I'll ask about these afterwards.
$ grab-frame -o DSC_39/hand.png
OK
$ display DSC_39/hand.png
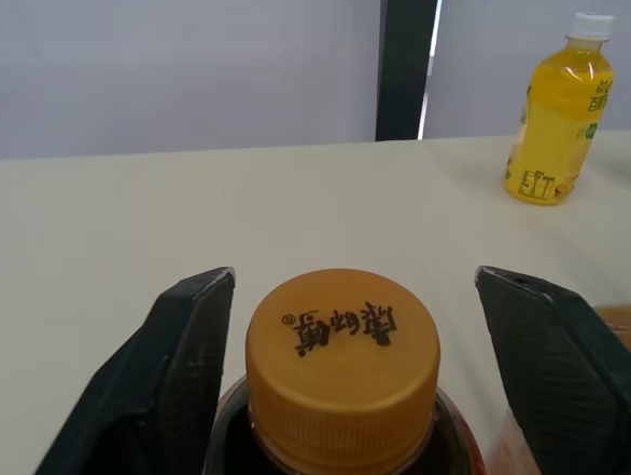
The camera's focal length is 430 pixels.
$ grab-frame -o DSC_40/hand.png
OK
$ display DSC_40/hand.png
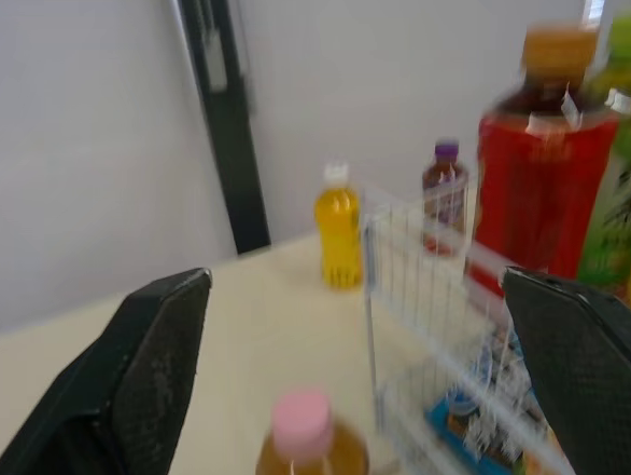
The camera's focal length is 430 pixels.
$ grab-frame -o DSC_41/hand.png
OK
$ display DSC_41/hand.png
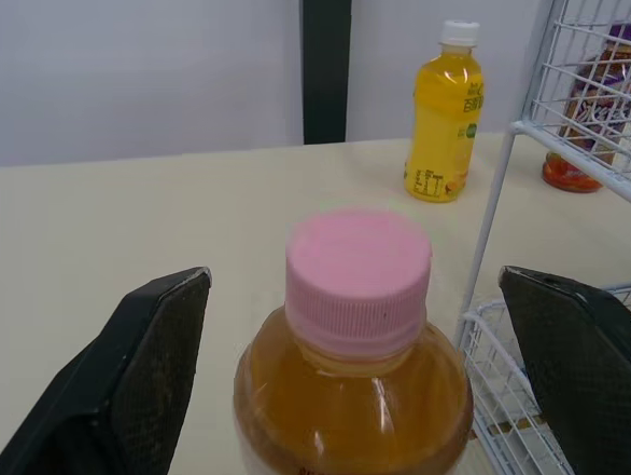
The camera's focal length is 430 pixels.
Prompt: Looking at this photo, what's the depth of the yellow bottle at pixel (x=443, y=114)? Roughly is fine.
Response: 0.38 m

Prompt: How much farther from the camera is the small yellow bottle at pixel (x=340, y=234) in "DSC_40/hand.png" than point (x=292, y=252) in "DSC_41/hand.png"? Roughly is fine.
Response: 0.43 m

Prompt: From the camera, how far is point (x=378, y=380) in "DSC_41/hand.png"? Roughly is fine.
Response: 0.08 m

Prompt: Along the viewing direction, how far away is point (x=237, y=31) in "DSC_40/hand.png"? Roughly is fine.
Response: 0.63 m

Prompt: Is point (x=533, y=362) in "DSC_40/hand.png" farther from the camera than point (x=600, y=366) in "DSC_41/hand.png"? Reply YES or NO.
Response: YES

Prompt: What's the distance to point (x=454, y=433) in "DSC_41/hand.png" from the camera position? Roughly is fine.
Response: 0.09 m

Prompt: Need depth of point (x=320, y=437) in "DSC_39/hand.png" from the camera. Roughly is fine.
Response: 0.06 m

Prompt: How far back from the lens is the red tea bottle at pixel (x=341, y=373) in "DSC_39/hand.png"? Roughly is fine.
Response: 0.06 m

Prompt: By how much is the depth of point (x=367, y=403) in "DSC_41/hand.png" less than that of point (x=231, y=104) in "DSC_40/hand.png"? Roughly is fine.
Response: 0.60 m

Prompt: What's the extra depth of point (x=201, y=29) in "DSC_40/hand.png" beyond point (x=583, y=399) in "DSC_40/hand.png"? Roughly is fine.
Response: 0.54 m

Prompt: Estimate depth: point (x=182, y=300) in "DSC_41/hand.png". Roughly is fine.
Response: 0.08 m

